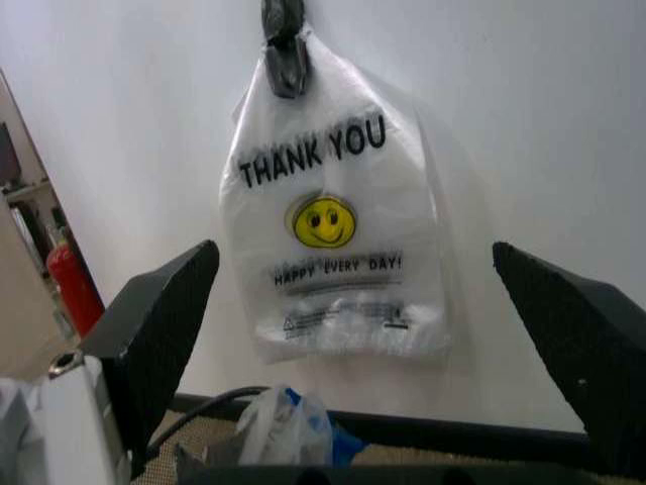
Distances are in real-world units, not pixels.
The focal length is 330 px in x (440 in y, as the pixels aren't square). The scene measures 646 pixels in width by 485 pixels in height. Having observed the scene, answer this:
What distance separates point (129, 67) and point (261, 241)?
0.37 m

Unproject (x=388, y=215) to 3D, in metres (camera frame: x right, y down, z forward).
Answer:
(0.092, -0.028, 0.449)

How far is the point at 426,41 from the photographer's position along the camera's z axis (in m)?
0.40

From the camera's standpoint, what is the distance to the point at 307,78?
1.470 feet

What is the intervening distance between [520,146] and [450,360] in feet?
0.86

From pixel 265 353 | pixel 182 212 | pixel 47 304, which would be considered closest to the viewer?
pixel 265 353

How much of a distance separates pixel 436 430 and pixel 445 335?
201 mm

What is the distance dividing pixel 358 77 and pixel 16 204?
3671mm

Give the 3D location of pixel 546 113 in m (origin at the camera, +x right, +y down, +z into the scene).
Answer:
(0.260, -0.111, 0.375)

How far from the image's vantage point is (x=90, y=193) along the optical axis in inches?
31.59

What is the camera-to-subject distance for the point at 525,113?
0.38m

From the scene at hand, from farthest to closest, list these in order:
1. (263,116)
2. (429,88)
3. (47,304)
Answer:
(47,304) > (263,116) > (429,88)

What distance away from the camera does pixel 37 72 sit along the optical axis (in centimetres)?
73.5

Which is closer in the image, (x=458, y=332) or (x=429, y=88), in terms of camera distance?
(x=429, y=88)

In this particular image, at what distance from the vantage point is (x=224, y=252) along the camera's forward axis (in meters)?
0.65

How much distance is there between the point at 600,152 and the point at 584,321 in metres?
0.39

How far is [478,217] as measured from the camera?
0.44m

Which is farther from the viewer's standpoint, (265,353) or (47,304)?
(47,304)

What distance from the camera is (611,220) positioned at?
1.248ft

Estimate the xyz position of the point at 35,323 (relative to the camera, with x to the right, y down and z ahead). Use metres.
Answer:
(-1.610, 0.342, 1.833)

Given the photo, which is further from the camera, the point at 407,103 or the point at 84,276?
the point at 84,276

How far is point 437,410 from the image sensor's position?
1.851 ft

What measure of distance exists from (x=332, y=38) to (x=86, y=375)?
1.473 feet
